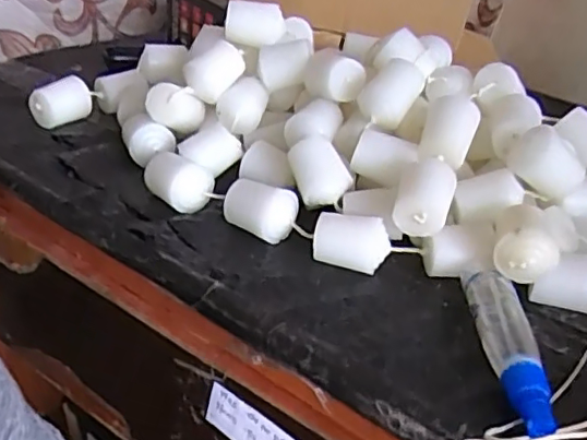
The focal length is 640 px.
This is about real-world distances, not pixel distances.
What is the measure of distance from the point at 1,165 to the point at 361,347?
0.33m

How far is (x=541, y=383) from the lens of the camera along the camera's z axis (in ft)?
1.06

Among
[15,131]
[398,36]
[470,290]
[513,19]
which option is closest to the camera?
[470,290]

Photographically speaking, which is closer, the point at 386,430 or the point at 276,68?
the point at 386,430

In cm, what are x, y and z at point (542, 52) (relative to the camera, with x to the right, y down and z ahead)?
(33.8, -22.6, 86.8)

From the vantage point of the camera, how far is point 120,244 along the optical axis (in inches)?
17.06

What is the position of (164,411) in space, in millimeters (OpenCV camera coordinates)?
(-89, 132, 437)

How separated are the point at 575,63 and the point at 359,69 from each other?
1.622 ft

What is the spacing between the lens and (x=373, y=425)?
0.35 metres

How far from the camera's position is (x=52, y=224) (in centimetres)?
49.0

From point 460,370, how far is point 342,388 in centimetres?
7.0

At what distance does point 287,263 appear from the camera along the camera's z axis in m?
0.43

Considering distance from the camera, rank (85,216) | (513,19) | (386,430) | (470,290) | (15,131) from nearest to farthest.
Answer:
(386,430)
(470,290)
(85,216)
(15,131)
(513,19)

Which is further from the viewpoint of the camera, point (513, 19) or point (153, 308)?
point (513, 19)

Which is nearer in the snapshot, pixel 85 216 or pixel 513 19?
pixel 85 216

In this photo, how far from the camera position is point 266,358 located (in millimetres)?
375

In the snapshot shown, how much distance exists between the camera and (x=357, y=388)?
33.6 cm

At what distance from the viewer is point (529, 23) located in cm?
86.2

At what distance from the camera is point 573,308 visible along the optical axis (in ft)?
1.35

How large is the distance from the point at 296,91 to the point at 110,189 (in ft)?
0.61

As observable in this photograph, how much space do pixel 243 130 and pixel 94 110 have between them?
0.568 ft

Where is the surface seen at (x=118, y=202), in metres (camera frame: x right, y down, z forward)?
(-0.129, -0.013, 0.471)

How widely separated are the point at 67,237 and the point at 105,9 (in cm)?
57.5
